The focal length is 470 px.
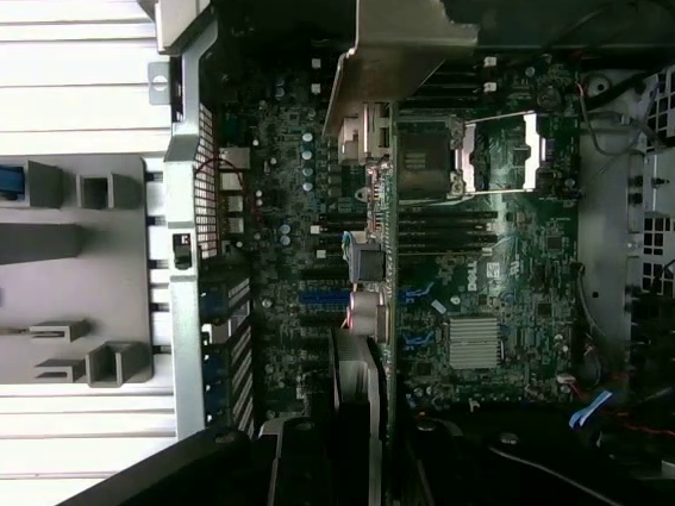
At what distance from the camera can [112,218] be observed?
0.418 meters

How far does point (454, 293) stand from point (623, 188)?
0.181m

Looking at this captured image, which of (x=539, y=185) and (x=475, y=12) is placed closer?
(x=475, y=12)

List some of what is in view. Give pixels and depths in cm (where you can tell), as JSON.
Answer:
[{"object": "heatsink", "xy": [473, 341], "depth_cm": 41.0}, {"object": "gpu", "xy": [376, 287]}]

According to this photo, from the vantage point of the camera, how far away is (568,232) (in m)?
0.411

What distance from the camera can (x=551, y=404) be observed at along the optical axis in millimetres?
420

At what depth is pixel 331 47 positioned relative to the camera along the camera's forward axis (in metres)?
0.385

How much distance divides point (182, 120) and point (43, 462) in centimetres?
37.3

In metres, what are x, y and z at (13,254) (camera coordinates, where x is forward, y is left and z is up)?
(0.328, 0.232, -0.001)

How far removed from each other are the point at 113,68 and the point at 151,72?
18.5 cm

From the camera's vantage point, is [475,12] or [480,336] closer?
[475,12]

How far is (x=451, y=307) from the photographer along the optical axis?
0.412 metres

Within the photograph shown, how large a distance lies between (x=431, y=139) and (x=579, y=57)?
5.74 inches

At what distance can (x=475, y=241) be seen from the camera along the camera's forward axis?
16.03 inches

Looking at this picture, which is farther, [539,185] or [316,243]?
[316,243]

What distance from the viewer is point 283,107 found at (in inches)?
15.74

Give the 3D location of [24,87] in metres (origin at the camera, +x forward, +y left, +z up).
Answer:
(0.414, 0.283, 0.150)

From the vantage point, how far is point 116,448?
0.435 meters
